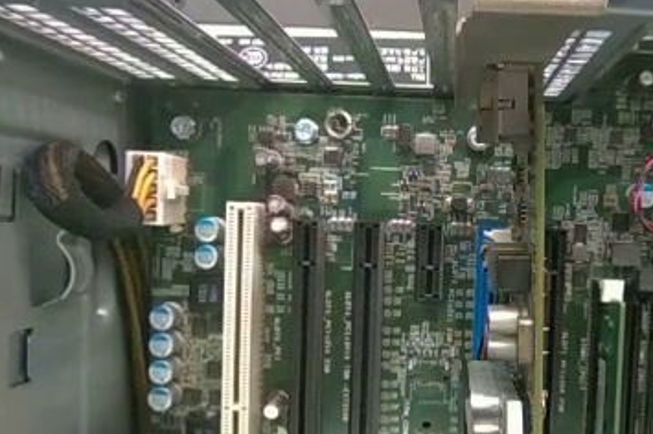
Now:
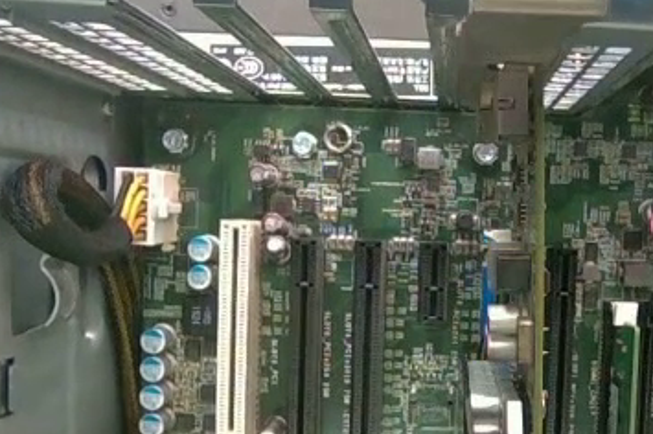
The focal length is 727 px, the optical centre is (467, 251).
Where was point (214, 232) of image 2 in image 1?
[220, 214]
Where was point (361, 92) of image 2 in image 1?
[361, 81]
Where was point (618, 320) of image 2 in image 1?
[606, 297]
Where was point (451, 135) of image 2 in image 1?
[446, 122]
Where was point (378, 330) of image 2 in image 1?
[376, 308]
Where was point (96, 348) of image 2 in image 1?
[108, 323]
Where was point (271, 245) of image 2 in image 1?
[274, 226]
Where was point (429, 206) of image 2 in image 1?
[425, 190]
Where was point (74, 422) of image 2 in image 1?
[87, 393]
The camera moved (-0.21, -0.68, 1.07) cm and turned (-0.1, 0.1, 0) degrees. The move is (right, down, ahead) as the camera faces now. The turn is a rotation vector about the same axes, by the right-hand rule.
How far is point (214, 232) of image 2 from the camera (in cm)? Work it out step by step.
In image 1: (220, 214)
Lens distortion: small
Corrected for the turn = (220, 214) rotated by (0.1, -0.1, 0) degrees = (219, 213)
Parallax in y = 213 − 232 = -19 px
Pixels from centre = 213 − 251 = -38 px
Depth = (focal length × move down − pixels from centre × move ahead) ÷ parallax = (727 × (-0.68) − (-38) × 1.07) ÷ (-19) = (-494.36 − (-40.66)) ÷ (-19) = -453.7 ÷ (-19) = 23.9 cm
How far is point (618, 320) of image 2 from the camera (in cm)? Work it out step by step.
In image 1: (606, 297)
Lens distortion: small
Corrected for the turn = (606, 297) rotated by (0.1, -0.1, 0) degrees = (605, 296)
Parallax in y = 296 − 320 = -24 px
Pixels from centre = 296 − 251 = 45 px
Depth = (focal length × move down − pixels from centre × move ahead) ÷ parallax = (727 × (-0.68) − 45 × 1.07) ÷ (-24) = (-494.36 − 48.15) ÷ (-24) = -542.51 ÷ (-24) = 22.6 cm
